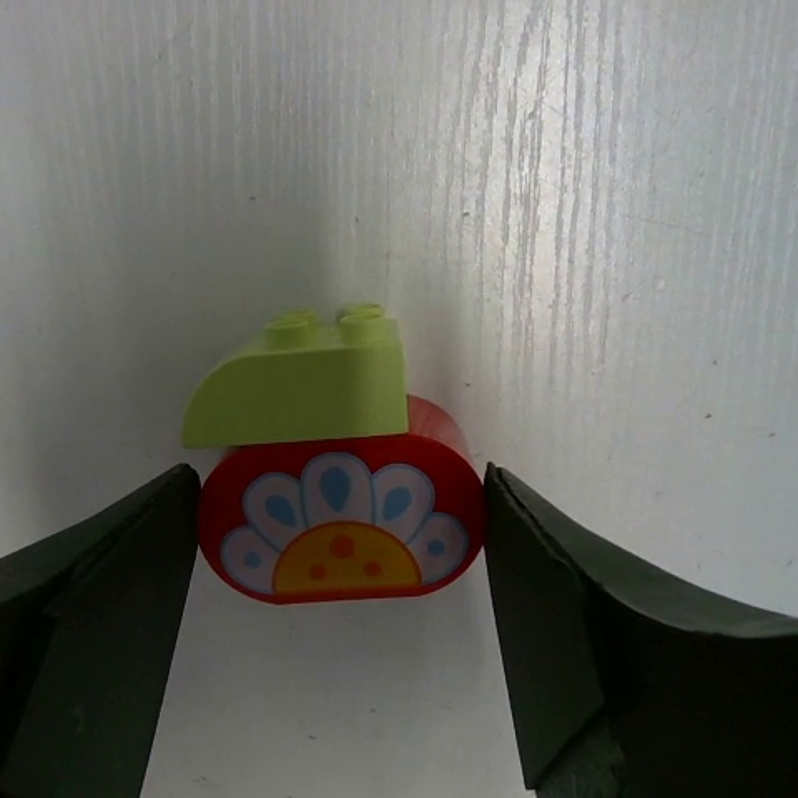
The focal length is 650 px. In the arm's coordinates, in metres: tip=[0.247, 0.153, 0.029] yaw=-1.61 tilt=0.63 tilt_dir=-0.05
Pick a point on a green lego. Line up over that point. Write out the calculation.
Green lego: pixel (311, 381)
Going straight down, the gripper lands at: (342, 481)
Gap right in the image ≈ -0.005 m
Gap up in the image ≈ 0.026 m
Image right, in the arm's axes = (cos(yaw), sin(yaw)) = (cos(-1.61), sin(-1.61)) = (-0.039, -0.999)
Image up, in the arm's axes = (-sin(yaw), cos(yaw)) = (0.999, -0.039)
Move = gap right × image right + gap up × image up = -0.005 × (-0.039, -0.999) + 0.026 × (0.999, -0.039) = (0.026, 0.004) m
New position = tip + move = (0.247, 0.153) + (0.026, 0.004) = (0.273, 0.157) m
Length of the move = √(0.026² + 0.004²) = 0.026 m
Lined up to begin with (within 0.02 m)? 0.026 ≥ 0.02, so no
